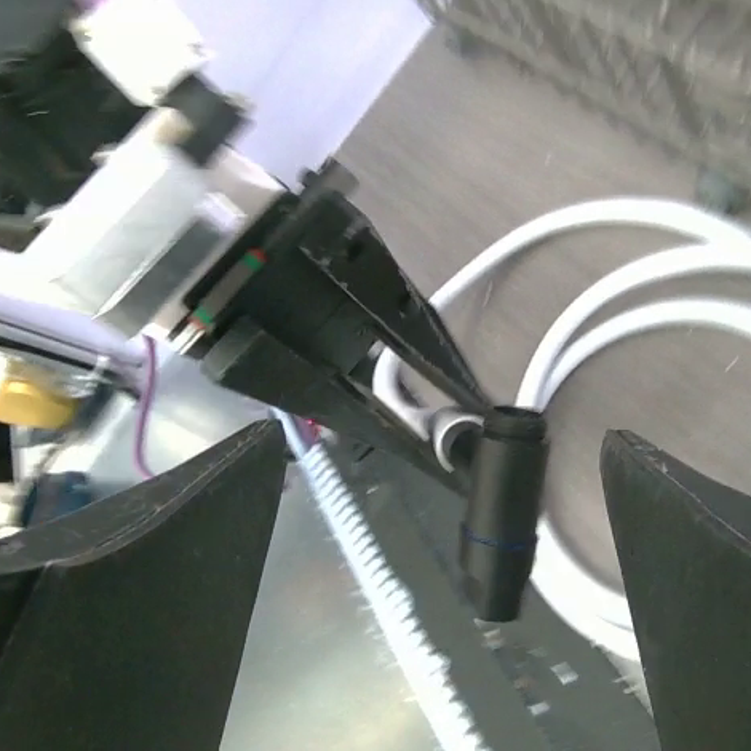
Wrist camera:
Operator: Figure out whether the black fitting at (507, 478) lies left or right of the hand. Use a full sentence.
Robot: The side of the gripper that the black fitting at (507, 478) is on is the right.
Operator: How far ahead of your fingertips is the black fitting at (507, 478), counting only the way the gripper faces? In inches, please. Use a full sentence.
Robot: Depth-wise, along the approach, the black fitting at (507, 478) lies in front of the fingers by 0.4 inches.
